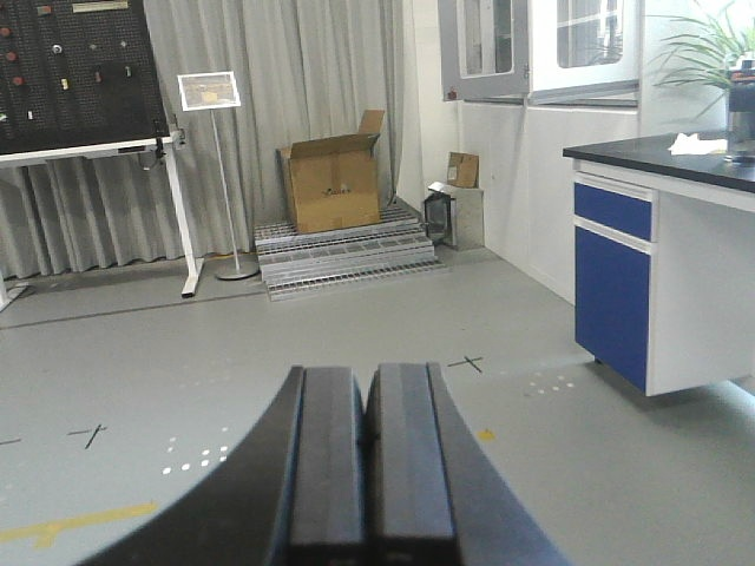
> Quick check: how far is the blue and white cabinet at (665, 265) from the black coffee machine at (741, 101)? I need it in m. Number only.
0.449
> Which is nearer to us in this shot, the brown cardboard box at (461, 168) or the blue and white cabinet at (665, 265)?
blue and white cabinet
